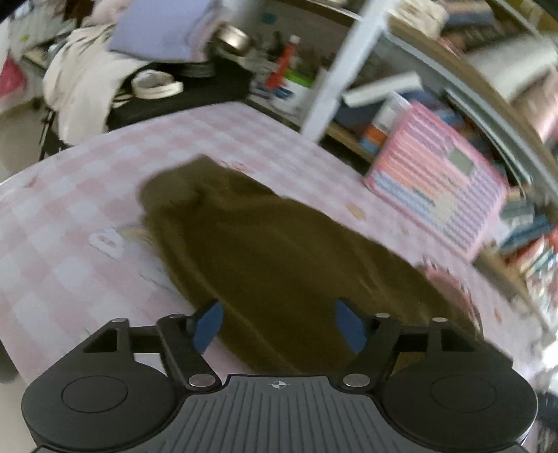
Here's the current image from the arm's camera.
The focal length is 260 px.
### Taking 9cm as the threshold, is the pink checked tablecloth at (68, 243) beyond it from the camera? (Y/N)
Y

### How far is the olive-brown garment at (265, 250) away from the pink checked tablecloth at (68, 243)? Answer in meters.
Going straight from the olive-brown garment at (265, 250) to the pink checked tablecloth at (68, 243) covers 0.185m.

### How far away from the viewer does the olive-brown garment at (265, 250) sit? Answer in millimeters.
Along the camera's viewing axis, the olive-brown garment at (265, 250) is 224mm out.

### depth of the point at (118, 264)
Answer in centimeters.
The point at (118, 264) is at a depth of 19.5cm.

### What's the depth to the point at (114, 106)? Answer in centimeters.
Seen from the camera, the point at (114, 106) lies at a depth of 34.7cm.

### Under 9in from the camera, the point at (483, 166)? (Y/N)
N

